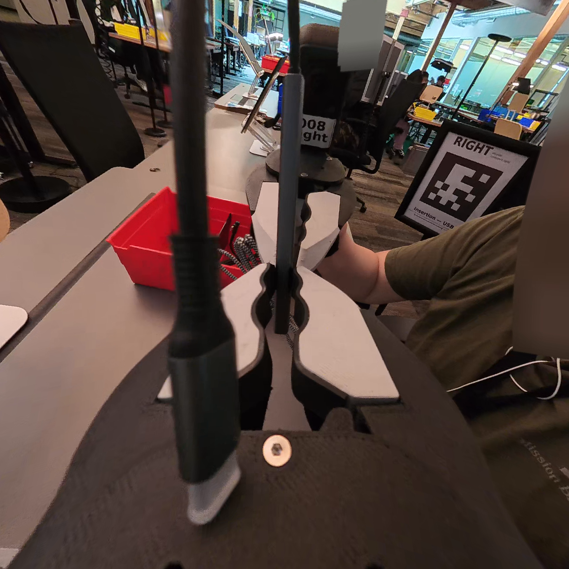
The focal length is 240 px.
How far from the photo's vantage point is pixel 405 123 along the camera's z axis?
4.028m

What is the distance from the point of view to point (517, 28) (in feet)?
14.593

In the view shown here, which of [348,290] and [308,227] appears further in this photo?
[348,290]

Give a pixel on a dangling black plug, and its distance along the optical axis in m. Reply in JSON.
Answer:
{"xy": [204, 397], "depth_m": 0.050}

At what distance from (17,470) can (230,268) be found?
1.030 ft

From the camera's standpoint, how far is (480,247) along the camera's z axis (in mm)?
327

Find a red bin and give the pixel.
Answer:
(144,243)

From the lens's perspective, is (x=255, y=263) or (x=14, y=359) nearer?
(x=255, y=263)

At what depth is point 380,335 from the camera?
0.270 feet

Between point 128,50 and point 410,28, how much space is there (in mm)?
5314

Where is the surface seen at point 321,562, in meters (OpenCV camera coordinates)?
(0.006, 0.043, 0.037)

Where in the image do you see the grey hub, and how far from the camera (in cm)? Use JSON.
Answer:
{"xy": [287, 172], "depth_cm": 11.1}

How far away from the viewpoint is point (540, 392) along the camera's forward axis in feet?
0.781

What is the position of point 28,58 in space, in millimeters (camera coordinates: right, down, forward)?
(-671, -593, 626)

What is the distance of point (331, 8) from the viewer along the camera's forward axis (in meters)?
3.891

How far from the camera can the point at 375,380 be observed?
0.068 m

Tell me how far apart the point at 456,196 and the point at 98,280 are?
933 millimetres

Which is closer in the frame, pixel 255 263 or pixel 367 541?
pixel 367 541

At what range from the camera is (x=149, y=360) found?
74mm

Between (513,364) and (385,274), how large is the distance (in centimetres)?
21.9
